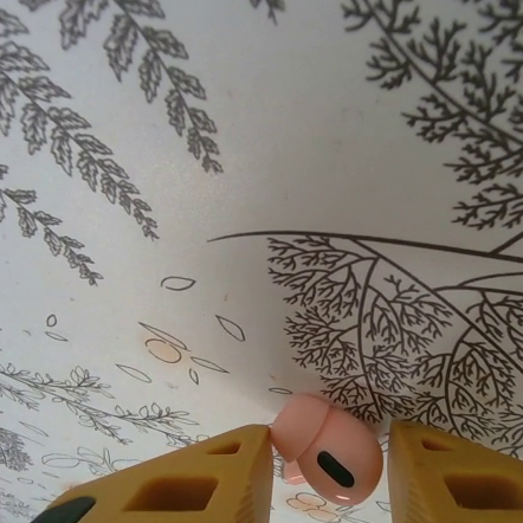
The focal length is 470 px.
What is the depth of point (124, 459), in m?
0.136
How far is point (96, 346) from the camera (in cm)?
9.7
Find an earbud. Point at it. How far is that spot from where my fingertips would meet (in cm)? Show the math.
Where the fingertips would meet: at (330, 446), depth ≈ 9.4 cm
Earbud: at (321, 463), depth ≈ 8.2 cm
Ahead = object depth - fingertip depth = 8.2 - 9.4 = -1.2 cm
Right of the fingertips ≈ -0.2 cm
Down from the fingertips ≈ -0.1 cm
Straight-line distance = sqrt(ahead^2 + right^2 + down^2) = sqrt((-1.2)^2 + (-0.2)^2 + (-0.1)^2) = 1.2 cm
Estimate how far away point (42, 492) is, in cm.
18.2
